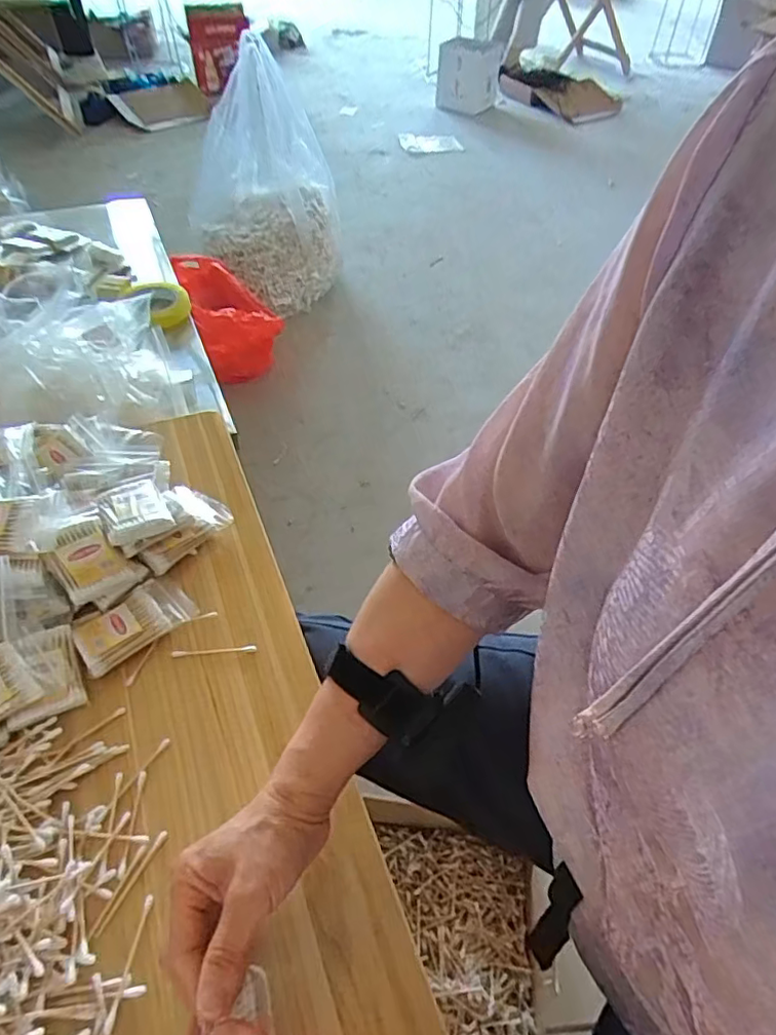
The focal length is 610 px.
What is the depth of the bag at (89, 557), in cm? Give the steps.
Opposite edges: (61, 527), (118, 599)
True size: about 8.4 cm
Size in pixels = sqrt((118 - 61)^2 + (599 - 527)^2) = 92 px
Distance = focal length * true size / size in pixels = 610 * 8.4 / 92 = 55.7 cm
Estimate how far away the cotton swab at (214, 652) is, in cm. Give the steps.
Opposite edges: (171, 653), (257, 649)
True size: about 7.6 cm
Size in pixels = sqrt((257 - 171)^2 + (653 - 649)^2) = 86 px
Distance = focal length * true size / size in pixels = 610 * 7.6 / 86 = 53.9 cm
